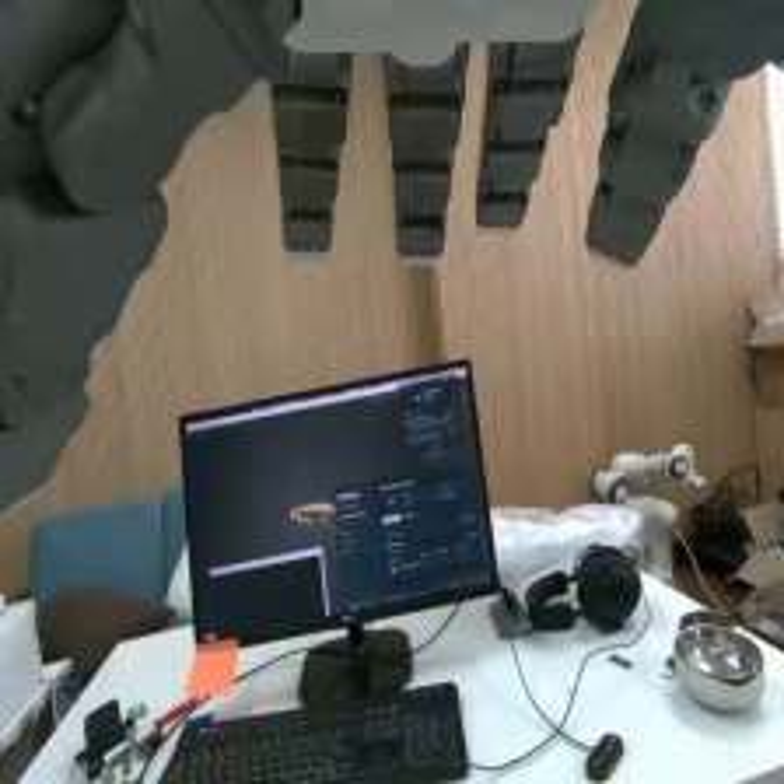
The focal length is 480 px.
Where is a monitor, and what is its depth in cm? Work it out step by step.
Pixel: (351, 505)
Endpoints: (191, 533), (483, 497)
Size in pixels = √((483 - 191)² + (533 - 497)²) = 294 px
Real size ≈ 53.4 cm
Depth = focal length · real size / size in pixels = 480 · 53.4 / 294 = 87.2 cm
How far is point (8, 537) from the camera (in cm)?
234.9
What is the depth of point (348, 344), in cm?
261.5
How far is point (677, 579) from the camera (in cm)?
273.0
